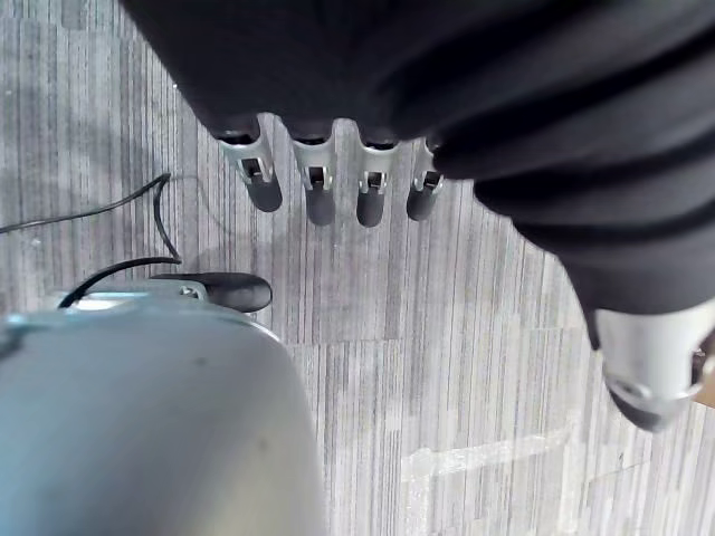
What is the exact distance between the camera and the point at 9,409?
114 mm

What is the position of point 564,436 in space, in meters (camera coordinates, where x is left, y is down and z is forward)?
(-0.540, 0.404, 0.944)

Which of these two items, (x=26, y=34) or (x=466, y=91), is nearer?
(x=466, y=91)

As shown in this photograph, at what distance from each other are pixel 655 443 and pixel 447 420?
820 millimetres

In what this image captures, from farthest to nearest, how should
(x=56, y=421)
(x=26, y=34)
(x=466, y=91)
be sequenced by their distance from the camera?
(x=26, y=34)
(x=56, y=421)
(x=466, y=91)

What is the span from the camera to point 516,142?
0.063m

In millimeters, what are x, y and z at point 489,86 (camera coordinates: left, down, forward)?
(-21, -33, 58)

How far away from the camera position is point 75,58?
0.503 metres

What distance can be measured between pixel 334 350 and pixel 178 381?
1.821 feet

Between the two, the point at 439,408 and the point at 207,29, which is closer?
the point at 207,29

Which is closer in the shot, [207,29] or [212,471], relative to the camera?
[207,29]

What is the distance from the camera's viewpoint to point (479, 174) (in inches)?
2.95

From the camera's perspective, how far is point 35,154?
0.510 metres

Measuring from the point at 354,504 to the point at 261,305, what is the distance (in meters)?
0.476

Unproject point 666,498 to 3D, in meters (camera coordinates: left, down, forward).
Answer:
(-1.023, 0.720, 1.172)

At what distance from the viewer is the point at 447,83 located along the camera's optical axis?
0.201ft

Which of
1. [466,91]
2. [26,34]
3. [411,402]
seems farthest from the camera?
[411,402]

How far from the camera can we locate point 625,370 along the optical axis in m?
0.101

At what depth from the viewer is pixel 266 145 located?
0.133 m

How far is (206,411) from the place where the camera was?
140 millimetres

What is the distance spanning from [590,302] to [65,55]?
28.34 inches

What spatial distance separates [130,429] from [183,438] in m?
0.017
